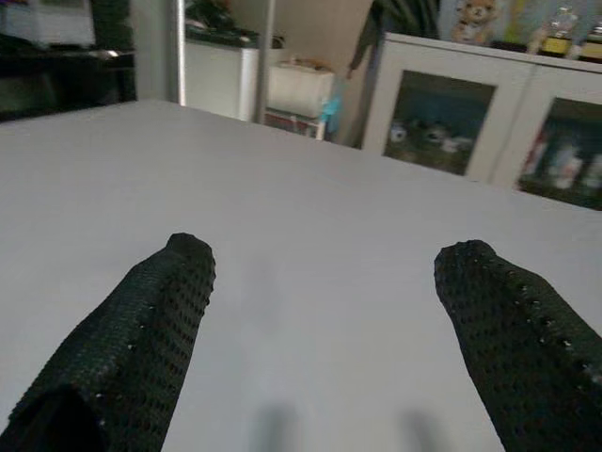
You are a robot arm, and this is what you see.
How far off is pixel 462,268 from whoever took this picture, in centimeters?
9.3 cm

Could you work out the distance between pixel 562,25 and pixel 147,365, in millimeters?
1298 mm

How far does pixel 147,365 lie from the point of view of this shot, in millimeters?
64 mm

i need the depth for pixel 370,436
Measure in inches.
7.0 in

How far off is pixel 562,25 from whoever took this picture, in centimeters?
99.8 cm

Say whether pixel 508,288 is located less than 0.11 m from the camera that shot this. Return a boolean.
true

